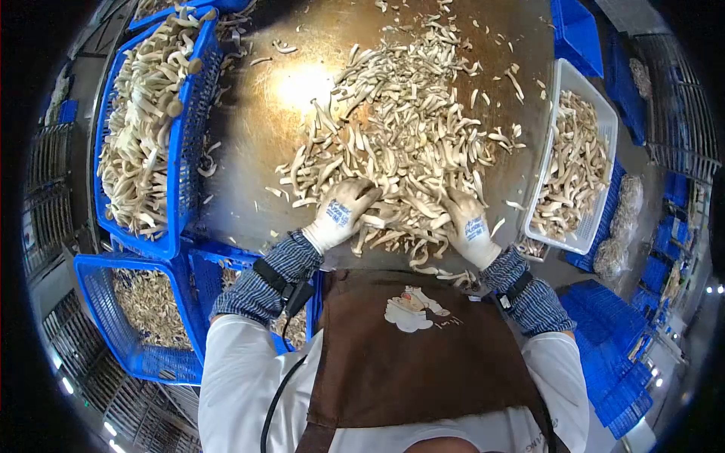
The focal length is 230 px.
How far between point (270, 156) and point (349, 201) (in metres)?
0.23

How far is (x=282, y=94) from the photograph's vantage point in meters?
0.44

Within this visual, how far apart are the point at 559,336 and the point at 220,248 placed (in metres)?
0.84

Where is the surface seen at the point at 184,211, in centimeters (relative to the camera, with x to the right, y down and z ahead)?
(-44.7, -3.4, 40.2)

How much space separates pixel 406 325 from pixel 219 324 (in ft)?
0.93

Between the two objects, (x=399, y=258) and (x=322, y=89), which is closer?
(x=322, y=89)

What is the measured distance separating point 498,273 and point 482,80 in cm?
45.3

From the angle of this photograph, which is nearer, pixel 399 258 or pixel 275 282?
pixel 275 282

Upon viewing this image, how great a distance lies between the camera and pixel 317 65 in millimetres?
419

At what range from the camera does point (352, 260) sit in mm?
571

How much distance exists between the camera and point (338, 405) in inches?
6.39

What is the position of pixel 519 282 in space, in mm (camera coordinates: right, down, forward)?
(278, 110, 375)

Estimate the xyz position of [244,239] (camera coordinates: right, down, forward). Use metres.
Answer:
(-0.336, 0.035, 0.527)

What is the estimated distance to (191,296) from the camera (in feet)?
1.66

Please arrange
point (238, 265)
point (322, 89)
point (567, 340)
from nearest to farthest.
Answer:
point (567, 340), point (322, 89), point (238, 265)

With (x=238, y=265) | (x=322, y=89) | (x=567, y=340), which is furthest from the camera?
(x=238, y=265)

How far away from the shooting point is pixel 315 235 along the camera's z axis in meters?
0.43

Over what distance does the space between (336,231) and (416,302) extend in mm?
190

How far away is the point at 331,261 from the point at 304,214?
14.8 cm

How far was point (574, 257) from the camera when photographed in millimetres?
1384

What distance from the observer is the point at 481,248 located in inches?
16.56

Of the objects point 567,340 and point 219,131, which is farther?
point 219,131

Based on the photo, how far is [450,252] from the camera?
0.59 meters
